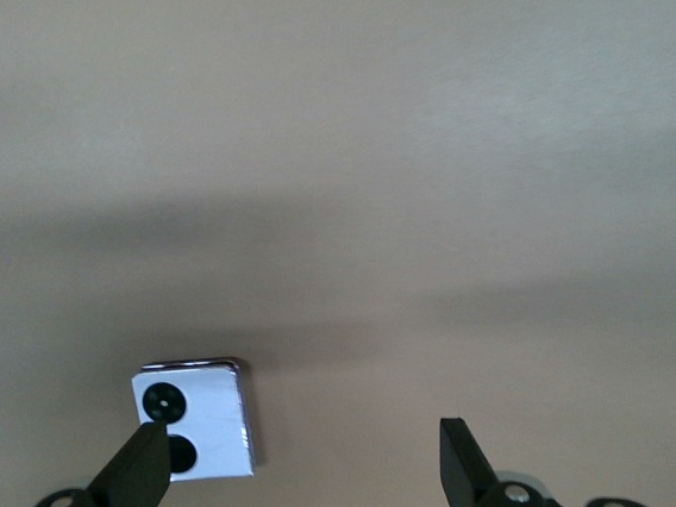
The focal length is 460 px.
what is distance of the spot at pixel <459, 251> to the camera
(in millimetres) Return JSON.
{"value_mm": 291}
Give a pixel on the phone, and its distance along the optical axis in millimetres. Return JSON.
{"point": [195, 425], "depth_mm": 302}
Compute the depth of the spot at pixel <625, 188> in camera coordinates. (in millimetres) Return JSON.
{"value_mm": 279}
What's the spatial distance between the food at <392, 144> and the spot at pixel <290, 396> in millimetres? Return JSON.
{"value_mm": null}
